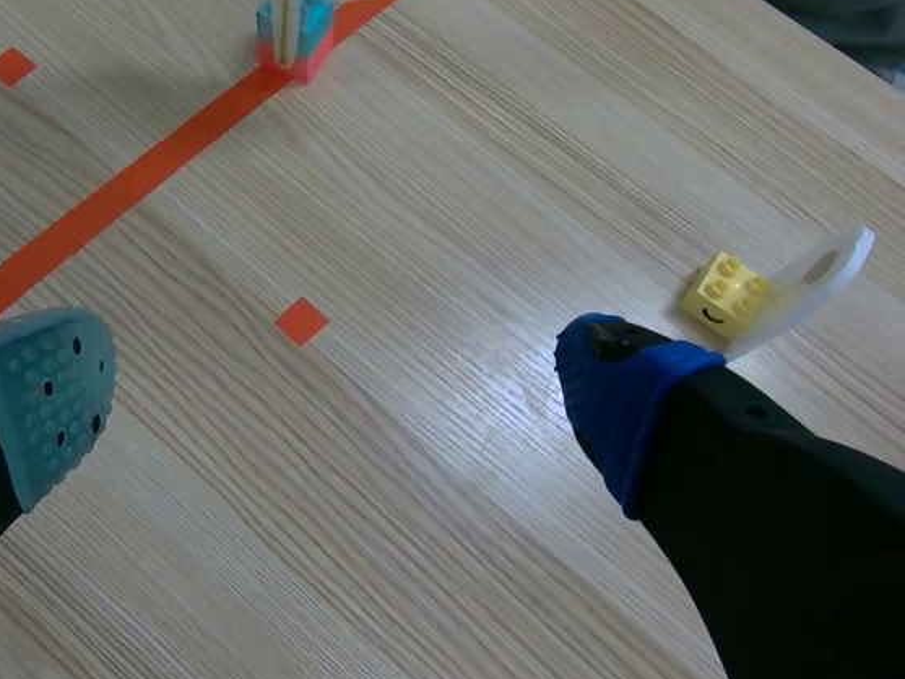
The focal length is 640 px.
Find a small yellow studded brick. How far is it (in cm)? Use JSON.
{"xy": [727, 294], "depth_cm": 34.2}
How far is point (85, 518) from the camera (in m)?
0.272
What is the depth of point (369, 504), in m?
0.292
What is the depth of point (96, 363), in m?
0.113
